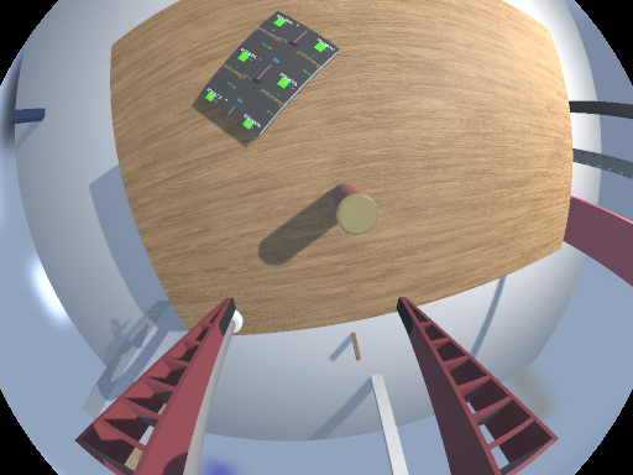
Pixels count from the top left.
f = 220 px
What's the z-distance of the can located at x=354, y=209 from the camera, in cm? Number only.
Answer:
31.9
Estimate depth: the spot at x=301, y=251. I need it in cm. Number only.
Answer:
47.7
How far into the scene is the book located at x=268, y=71, counting from the camera, in cm? Number only.
Answer:
31.5
What's the depth to the spot at x=418, y=50, in cm? Number only.
Answer:
31.2
Is the spot at x=270, y=245 further away from the camera than the spot at x=287, y=40? Write 1 for yes and 0 for no.
Answer:
1
how far apart the can located at x=354, y=209 and the book located at x=268, y=71
I need it in cm. Number only.
Answer:
30.2
